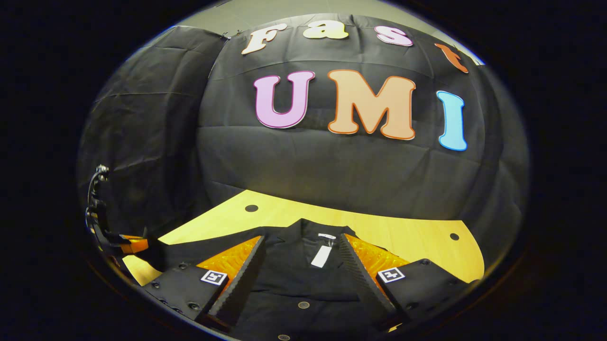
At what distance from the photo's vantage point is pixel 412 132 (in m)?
0.47

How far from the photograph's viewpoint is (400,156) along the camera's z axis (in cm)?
51.8

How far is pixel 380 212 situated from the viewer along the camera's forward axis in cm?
61.8

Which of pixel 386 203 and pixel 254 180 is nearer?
pixel 386 203

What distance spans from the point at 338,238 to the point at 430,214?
1.659 ft

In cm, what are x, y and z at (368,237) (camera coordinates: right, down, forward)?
(22.3, 19.3, 44.8)

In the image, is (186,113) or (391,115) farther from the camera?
(186,113)

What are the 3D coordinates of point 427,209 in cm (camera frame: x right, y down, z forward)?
(58.1, 12.6, 52.7)

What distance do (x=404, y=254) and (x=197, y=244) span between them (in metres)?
0.60

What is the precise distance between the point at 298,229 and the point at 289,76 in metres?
0.71

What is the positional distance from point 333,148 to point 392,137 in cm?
24.9

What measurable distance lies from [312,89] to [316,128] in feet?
0.65

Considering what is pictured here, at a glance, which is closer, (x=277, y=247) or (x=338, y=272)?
(x=338, y=272)

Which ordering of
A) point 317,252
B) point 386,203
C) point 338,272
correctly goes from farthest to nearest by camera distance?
point 386,203 > point 317,252 > point 338,272

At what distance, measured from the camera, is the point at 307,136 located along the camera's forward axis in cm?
62.0

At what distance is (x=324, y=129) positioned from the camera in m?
0.59

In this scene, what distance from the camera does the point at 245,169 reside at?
0.77 m

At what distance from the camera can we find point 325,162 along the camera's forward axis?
0.63m

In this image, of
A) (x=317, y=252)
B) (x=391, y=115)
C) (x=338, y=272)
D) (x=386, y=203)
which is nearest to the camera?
(x=338, y=272)

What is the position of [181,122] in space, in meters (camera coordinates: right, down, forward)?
(-0.714, -0.425, 0.660)

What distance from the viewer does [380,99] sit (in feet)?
1.50

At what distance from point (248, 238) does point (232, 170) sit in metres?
0.52

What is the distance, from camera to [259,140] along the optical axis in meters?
0.69
